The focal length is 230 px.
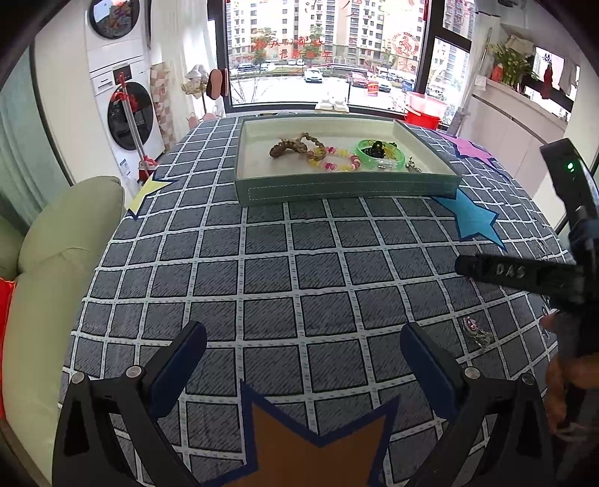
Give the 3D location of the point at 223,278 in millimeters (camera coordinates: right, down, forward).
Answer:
(-64, 18, 181)

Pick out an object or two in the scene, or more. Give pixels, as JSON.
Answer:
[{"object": "window", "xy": [329, 53]}]

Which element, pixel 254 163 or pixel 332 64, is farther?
pixel 332 64

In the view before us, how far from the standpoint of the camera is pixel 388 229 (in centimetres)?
22.0

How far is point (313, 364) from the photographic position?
0.461 feet

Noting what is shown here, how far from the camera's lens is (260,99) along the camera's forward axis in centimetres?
170.1

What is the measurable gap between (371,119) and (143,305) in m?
0.45

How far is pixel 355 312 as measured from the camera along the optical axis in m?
0.16

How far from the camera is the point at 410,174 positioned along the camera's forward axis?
23.1 centimetres

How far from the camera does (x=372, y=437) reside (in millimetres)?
108

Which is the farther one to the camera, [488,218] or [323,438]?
[488,218]

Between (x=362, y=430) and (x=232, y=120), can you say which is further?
(x=232, y=120)

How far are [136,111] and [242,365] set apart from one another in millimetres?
1733

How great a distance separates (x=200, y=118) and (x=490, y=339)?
80.11 inches

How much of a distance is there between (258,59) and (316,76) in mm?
517

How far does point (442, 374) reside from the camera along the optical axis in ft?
0.21

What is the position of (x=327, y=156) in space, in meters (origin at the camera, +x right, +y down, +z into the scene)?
(0.036, -0.141, 0.304)

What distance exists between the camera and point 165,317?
0.16 metres
